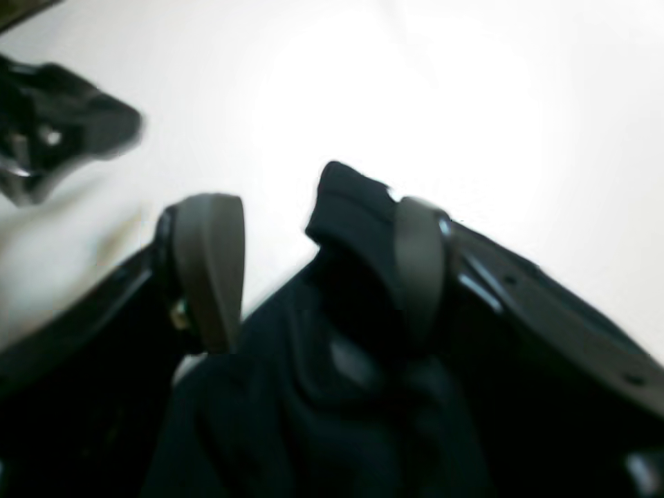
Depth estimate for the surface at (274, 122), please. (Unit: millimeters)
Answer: Around 361 millimeters
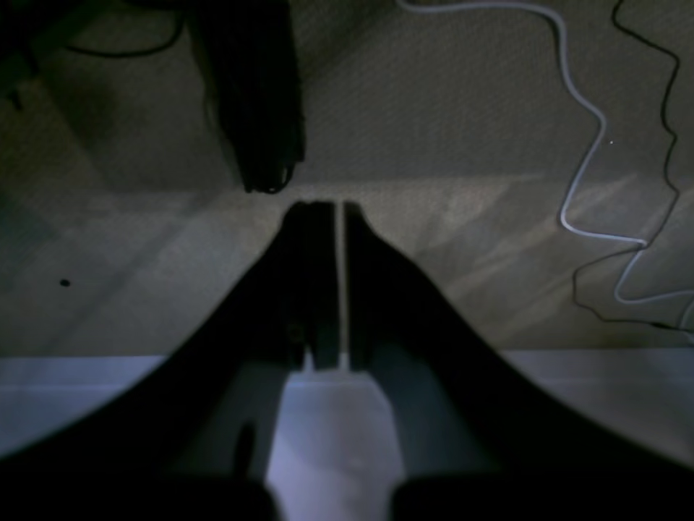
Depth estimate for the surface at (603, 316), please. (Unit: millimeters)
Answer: Around 1083 millimeters
